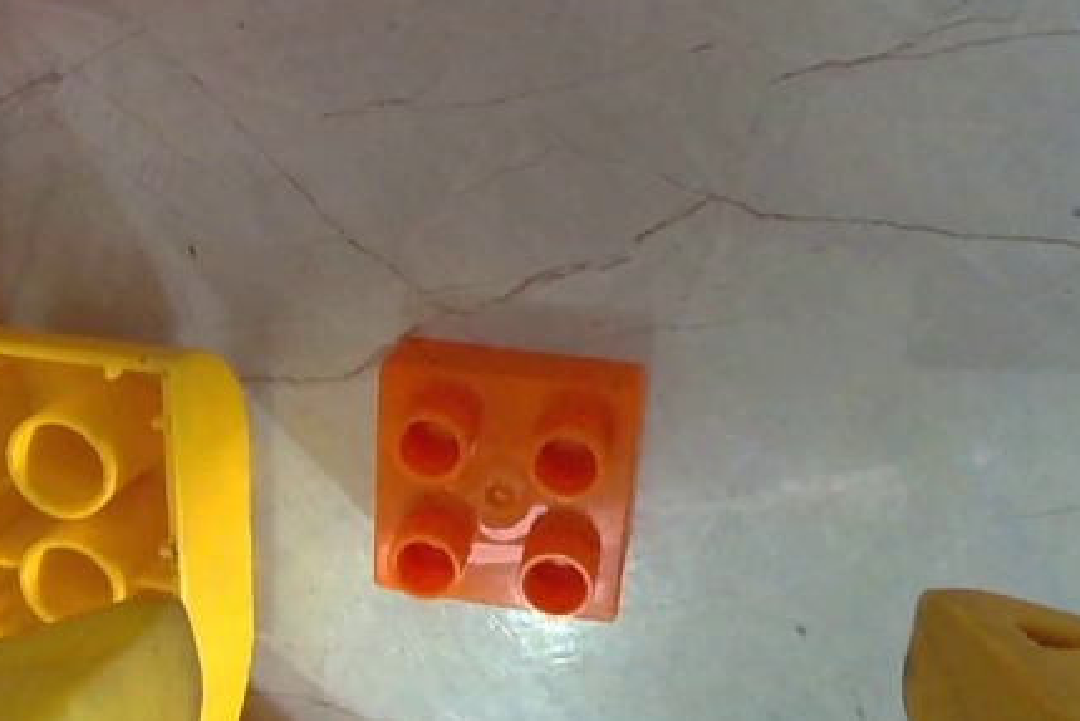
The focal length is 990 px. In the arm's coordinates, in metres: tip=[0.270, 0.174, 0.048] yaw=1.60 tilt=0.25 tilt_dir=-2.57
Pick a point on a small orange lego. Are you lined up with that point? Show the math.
Small orange lego: pixel (508, 448)
Going straight down, the gripper lands at: (575, 523)
Error right in the picture ≈ -0.008 m
Error up in the picture ≈ 0.008 m
Picture right, in the arm's axes = (cos(yaw), sin(yaw)) = (cos(1.60), sin(1.60)) = (-0.029, 1.000)
Picture up, in the arm's axes = (-sin(yaw), cos(yaw)) = (-1.000, -0.029)
Move = error right · picture right + error up · picture up = -0.008 · (-0.029, 1.000) + 0.008 · (-1.000, -0.029) = (-0.008, -0.008) m
New position = tip + move = (0.270, 0.174) + (-0.008, -0.008) = (0.262, 0.166) m
Length of the move = √((-0.008)² + (-0.008)²) = 0.011 m
Lined up (within 0.02 m)? 0.011 < 0.02, so yes
